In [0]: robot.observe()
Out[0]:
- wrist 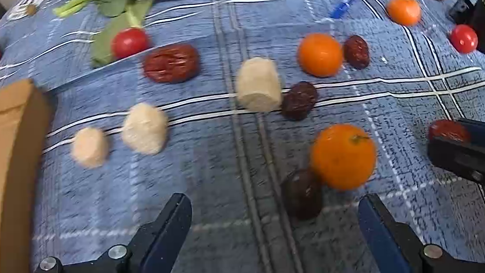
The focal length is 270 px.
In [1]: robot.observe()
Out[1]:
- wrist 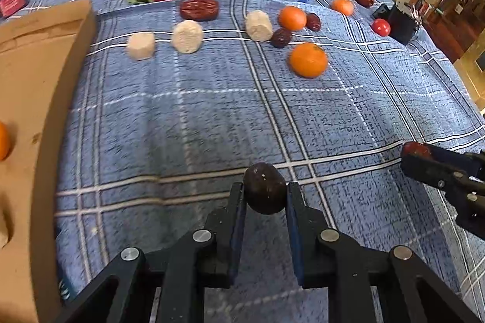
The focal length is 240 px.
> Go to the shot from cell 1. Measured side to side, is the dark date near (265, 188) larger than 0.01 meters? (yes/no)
yes
